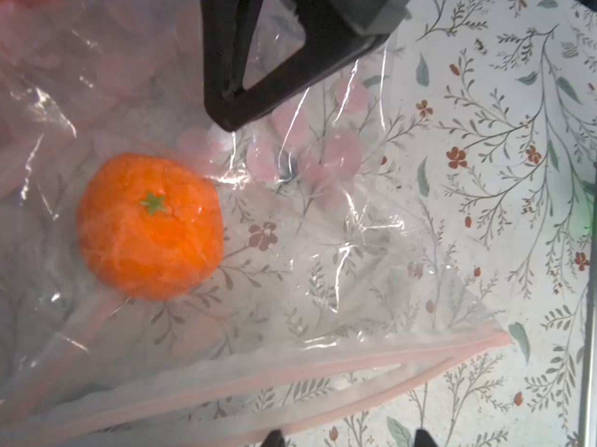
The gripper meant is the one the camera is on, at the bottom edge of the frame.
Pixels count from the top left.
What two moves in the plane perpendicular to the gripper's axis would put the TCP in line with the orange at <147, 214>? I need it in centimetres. 8.5cm left, 4.4cm up
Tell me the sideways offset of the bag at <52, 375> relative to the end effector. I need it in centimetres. 14.5cm left
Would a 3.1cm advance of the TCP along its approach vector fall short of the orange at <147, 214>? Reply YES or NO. YES
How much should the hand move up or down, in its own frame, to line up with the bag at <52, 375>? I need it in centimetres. 2.9cm down
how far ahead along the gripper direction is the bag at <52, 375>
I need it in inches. 2.2in
